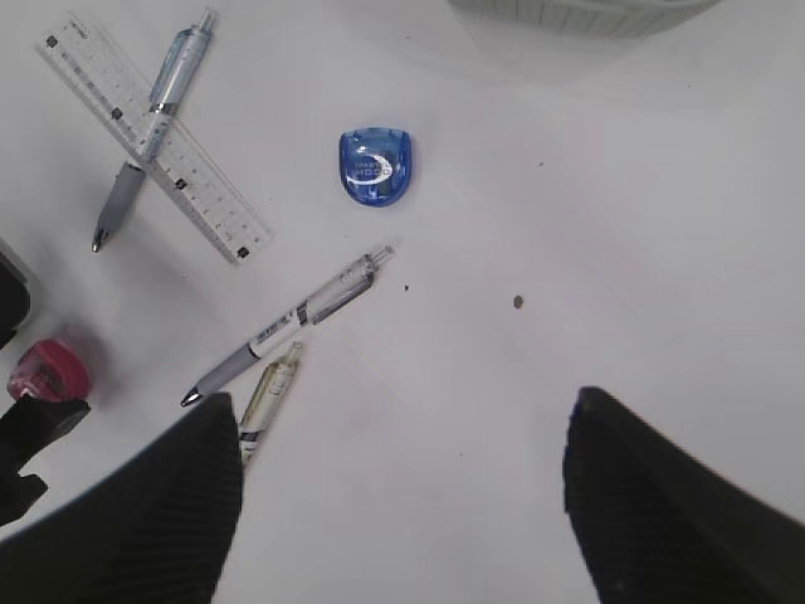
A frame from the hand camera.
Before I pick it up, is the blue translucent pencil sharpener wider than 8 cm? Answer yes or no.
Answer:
no
